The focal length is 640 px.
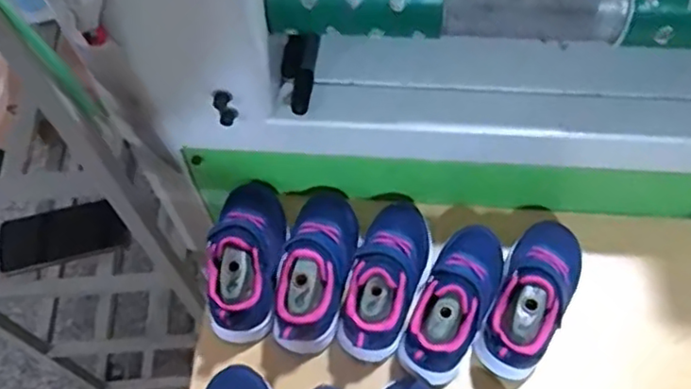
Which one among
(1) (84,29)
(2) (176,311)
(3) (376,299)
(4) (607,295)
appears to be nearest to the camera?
(1) (84,29)

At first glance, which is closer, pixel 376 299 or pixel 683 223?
pixel 376 299

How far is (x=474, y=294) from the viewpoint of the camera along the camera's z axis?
0.550 meters

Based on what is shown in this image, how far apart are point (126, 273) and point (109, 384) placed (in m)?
0.519

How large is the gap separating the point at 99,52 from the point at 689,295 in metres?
0.578

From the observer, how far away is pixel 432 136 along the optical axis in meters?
0.603

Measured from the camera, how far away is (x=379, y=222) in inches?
24.54

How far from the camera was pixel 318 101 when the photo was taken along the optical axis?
0.594m

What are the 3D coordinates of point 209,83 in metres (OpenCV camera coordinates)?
(-0.114, -0.092, 0.540)

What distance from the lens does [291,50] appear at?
1.966 feet

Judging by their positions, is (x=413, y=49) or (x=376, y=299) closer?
(x=376, y=299)

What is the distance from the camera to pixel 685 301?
61.7 centimetres

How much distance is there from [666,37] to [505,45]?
6.24 inches

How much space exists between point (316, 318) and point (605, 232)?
310 mm

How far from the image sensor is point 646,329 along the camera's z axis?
0.608 m

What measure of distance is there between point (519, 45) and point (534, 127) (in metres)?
0.090

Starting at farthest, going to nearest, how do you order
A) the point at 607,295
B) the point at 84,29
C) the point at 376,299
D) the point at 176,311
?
1. the point at 176,311
2. the point at 607,295
3. the point at 376,299
4. the point at 84,29

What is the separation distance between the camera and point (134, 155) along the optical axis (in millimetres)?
634

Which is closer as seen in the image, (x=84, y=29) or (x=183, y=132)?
(x=84, y=29)

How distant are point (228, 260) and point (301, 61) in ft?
0.631

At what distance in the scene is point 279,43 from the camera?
0.571 m

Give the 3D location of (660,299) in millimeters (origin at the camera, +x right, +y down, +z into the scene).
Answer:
(308, 103, 620)

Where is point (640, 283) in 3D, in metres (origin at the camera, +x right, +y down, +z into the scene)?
(0.292, 0.088, 0.628)
